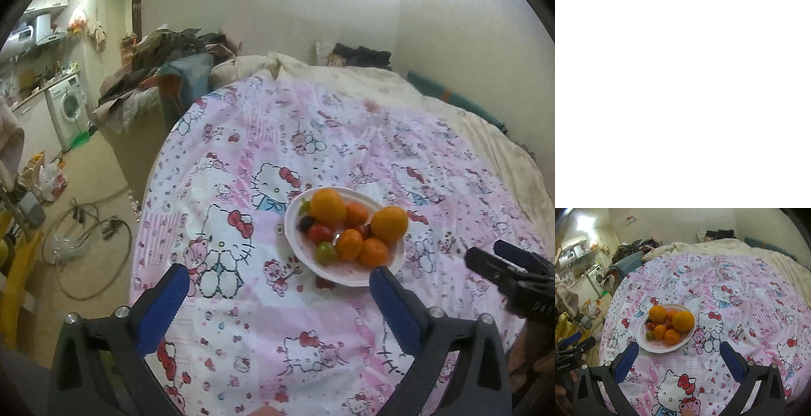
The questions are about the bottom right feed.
Input: Can you tell if the oranges at (x=683, y=321) is closer to the camera than the cream duvet at (x=731, y=246)? Write 1 for yes and 0 for no.
Output: 1
Input: Verify: point (x=744, y=298) has smaller depth from the camera than point (x=699, y=269). Write 1 for yes and 0 for no.
Output: 1
Input: Checking: how far is the cream duvet at (x=731, y=246) from the oranges at (x=683, y=321)? Use centimetres. Number only.
Output: 116.3
Input: Estimate the distance that separates point (x=699, y=269) and point (x=744, y=298). Use centimetres. Number only.
Output: 31.8
Input: Tell me how far into the scene point (x=701, y=262) sits, measured from the camera. Use centimetres. Number only.
Output: 61.5
